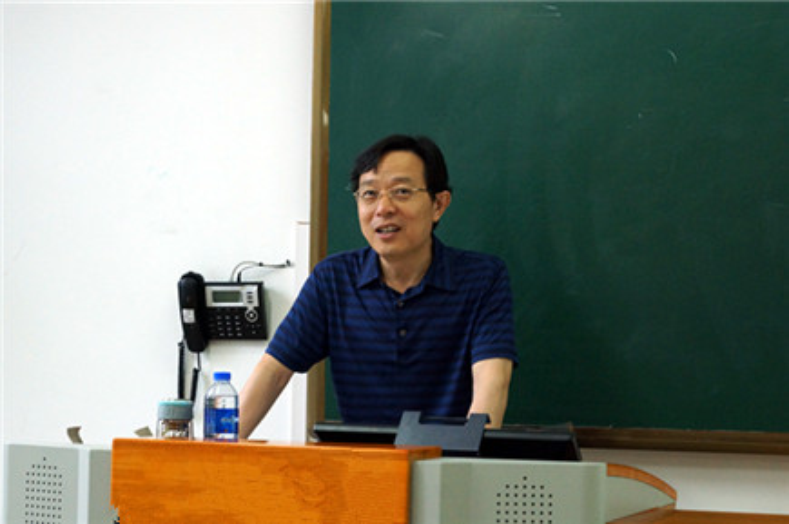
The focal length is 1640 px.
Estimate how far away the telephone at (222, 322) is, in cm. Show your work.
Edge pixels: (192, 271), (192, 401)
Actual size parallel to the image plane ≈ 30.0 cm
Size in pixels = 401 − 271 = 130 px
Distance = focal length × actual size ÷ size in pixels = 1640 × 30.0 ÷ 130 = 378.5 cm
